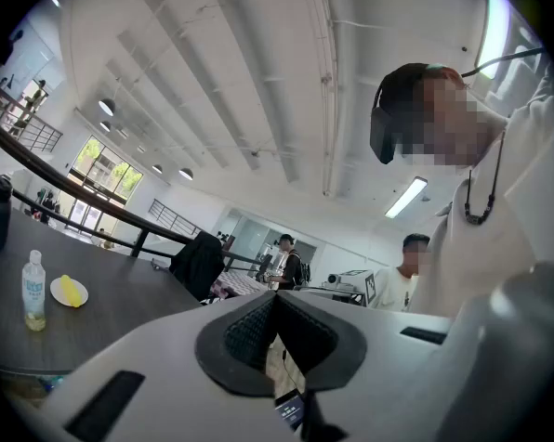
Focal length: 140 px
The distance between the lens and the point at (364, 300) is 22.4 cm.
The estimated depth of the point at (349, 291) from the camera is 24.4 cm.
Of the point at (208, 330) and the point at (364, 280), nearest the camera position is the point at (208, 330).
